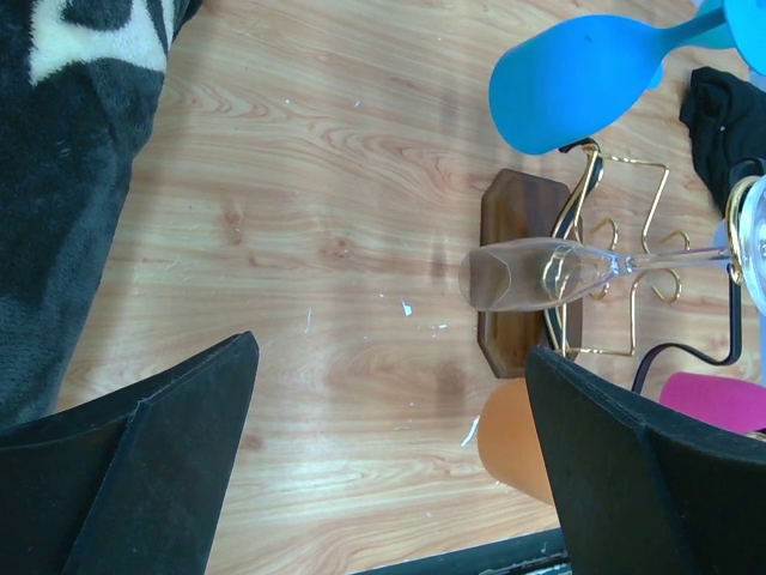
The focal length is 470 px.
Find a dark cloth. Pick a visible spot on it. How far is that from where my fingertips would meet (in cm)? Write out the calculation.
Where the fingertips would meet: pixel (388, 350), depth ~ 14.9 cm
Dark cloth: pixel (722, 108), depth ~ 62.3 cm
Ahead = object depth - fingertip depth = 62.3 - 14.9 = 47.4 cm
Right of the fingertips ~ 44.8 cm
Down from the fingertips ~ -26.6 cm
Total distance = sqrt(ahead**2 + right**2 + down**2) = sqrt(47.4**2 + 44.8**2 + (-26.6)**2) = 70.4 cm
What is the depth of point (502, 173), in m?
0.490
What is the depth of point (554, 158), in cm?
53.3
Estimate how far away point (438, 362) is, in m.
0.444
